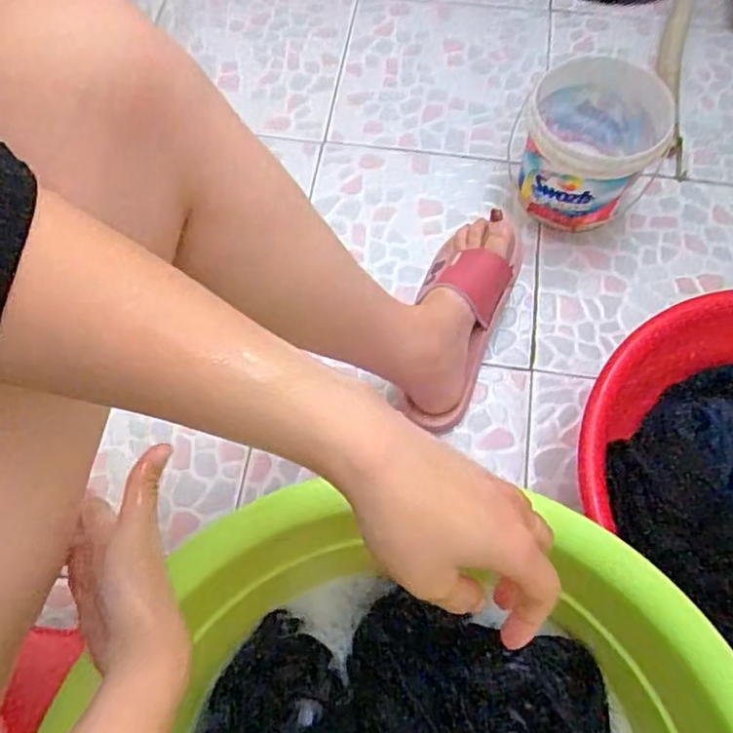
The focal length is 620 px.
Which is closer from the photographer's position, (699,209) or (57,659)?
(57,659)

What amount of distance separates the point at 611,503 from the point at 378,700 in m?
0.27

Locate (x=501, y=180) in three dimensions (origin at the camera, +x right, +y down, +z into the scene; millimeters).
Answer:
(172, -237, 786)

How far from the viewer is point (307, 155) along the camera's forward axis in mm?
825

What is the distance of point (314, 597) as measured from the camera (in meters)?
0.55

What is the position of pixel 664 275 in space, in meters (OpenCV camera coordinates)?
(0.357, -0.109, 0.738)

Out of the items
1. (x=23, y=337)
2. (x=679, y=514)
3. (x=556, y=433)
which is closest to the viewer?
(x=23, y=337)

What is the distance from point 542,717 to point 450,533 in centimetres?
33.3

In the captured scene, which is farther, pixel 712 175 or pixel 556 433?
pixel 712 175

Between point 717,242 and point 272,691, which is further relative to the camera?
point 717,242

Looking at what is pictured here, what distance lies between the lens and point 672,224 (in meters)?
0.76

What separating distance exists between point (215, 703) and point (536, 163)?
0.63 metres

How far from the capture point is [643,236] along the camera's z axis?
29.82 inches

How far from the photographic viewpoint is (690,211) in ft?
2.52

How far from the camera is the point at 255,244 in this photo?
0.41 m

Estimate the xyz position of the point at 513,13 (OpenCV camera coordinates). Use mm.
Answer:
(215, -519, 904)

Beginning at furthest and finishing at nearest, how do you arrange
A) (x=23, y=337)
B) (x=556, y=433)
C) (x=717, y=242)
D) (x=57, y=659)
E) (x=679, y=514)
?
(x=717, y=242)
(x=556, y=433)
(x=679, y=514)
(x=57, y=659)
(x=23, y=337)

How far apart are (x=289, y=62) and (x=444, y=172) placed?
0.994 ft

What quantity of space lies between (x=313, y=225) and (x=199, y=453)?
1.055ft

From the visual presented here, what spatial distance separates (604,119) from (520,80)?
0.16 meters

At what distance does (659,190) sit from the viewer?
0.77 metres

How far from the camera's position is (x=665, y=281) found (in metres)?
0.73

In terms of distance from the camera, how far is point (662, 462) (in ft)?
1.85
